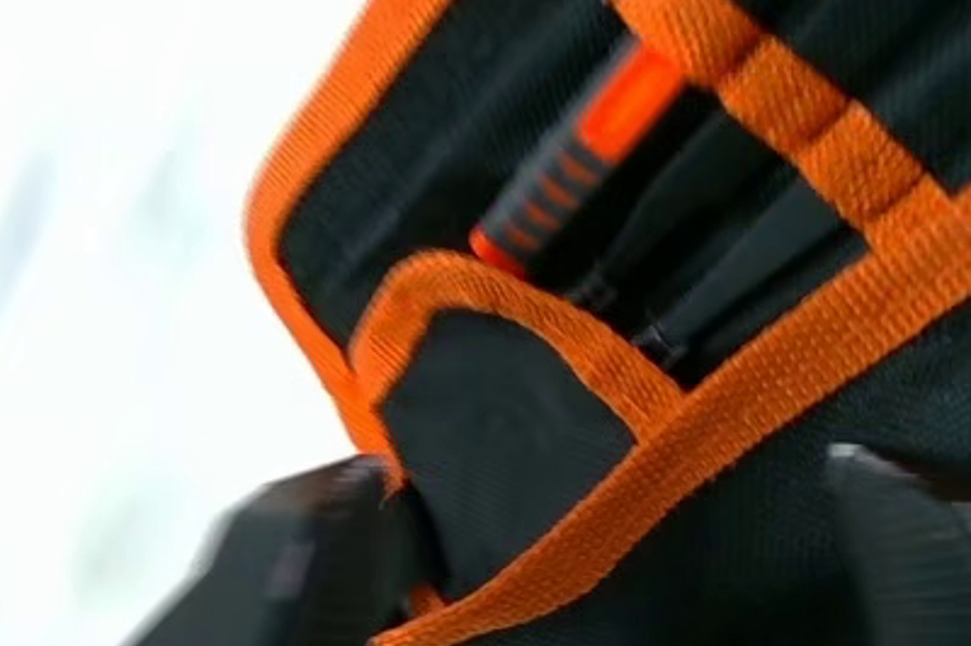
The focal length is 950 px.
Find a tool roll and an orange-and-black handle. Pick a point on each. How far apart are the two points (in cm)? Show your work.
Tool roll: at (710, 166), depth ≈ 11.2 cm
Orange-and-black handle: at (625, 100), depth ≈ 11.4 cm
Offset across the image ≈ 1.3 cm
Depth offset = 11.4 - 11.2 = 0.2 cm
Distance = √(offset across the image² + depth offset²) = √(1.3² + 0.2²) = 1.3 cm
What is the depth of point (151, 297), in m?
0.251
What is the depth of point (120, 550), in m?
0.243
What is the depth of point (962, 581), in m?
0.073
